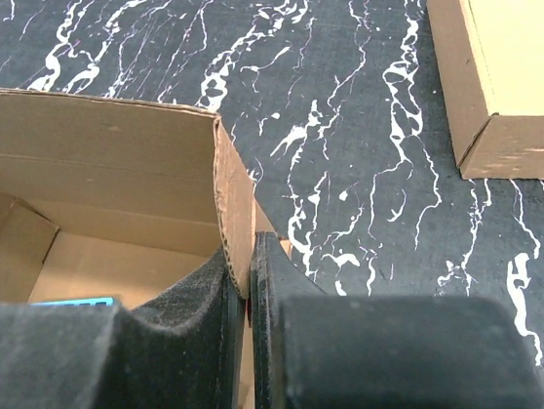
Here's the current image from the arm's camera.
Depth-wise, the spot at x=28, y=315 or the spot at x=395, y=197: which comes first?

the spot at x=28, y=315

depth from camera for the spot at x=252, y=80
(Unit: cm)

33.6 centimetres

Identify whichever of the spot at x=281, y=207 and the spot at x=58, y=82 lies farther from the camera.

the spot at x=58, y=82

